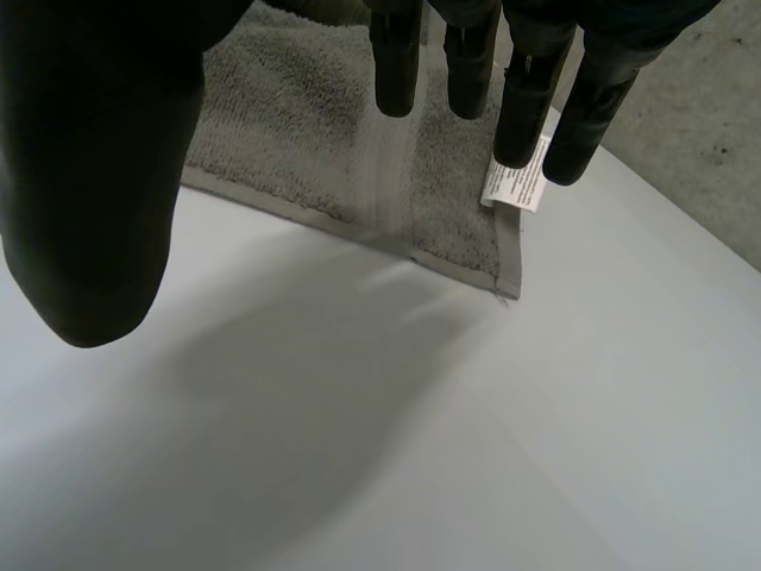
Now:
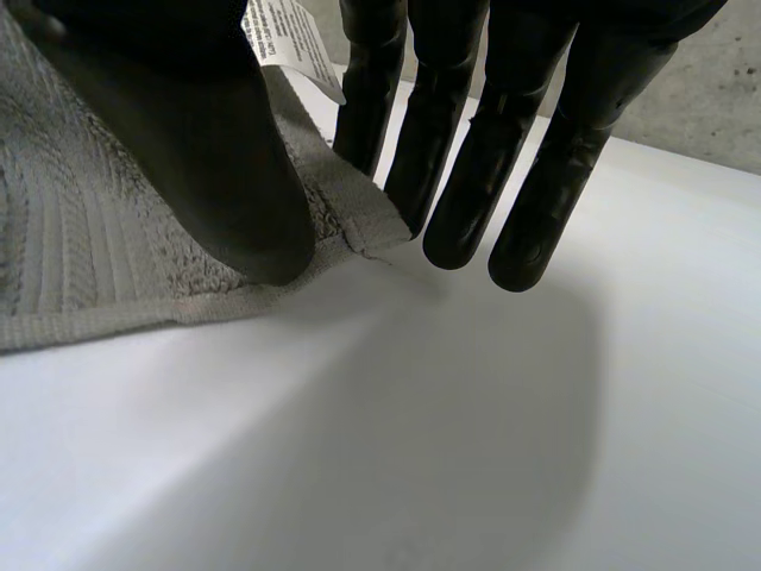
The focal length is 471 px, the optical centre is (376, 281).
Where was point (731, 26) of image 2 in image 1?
[724, 114]
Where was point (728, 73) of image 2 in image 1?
[710, 145]
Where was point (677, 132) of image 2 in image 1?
[661, 173]
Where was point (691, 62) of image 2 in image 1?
[690, 128]
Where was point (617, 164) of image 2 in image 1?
[607, 182]
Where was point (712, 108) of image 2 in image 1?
[690, 166]
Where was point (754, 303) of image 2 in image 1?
[628, 283]
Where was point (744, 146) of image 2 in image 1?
[698, 201]
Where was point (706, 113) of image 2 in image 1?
[685, 168]
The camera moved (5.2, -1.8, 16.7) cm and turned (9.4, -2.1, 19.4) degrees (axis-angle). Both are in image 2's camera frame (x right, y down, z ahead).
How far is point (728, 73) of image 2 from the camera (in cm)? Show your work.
Match in image 1: (710, 145)
Lens distortion: small
Without the rotation = (710, 145) rotated by (-9.4, 2.1, -19.4) degrees = (668, 120)
Shift in x = 668 - 728 = -60 px
Pixels from centre = 668 - 376 = 292 px
Depth = (focal length * move right - pixels from centre * move ahead) / shift = (471 * 5.2 - 292 * 16.7) / (-60) = (2449.2 - 4876.4) / (-60) = -2427.2 / (-60) = 40.5 cm
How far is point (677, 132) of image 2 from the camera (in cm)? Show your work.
Match in image 1: (661, 173)
Lens distortion: small
Without the rotation = (661, 173) rotated by (-9.4, 2.1, -19.4) degrees = (634, 160)
Shift in x = 634 - 677 = -43 px
Pixels from centre = 634 - 376 = 258 px
Depth = (focal length * move right - pixels from centre * move ahead) / shift = (471 * 5.2 - 258 * 16.7) / (-43) = (2449.2 - 4308.6) / (-43) = -1859.4 / (-43) = 43.2 cm
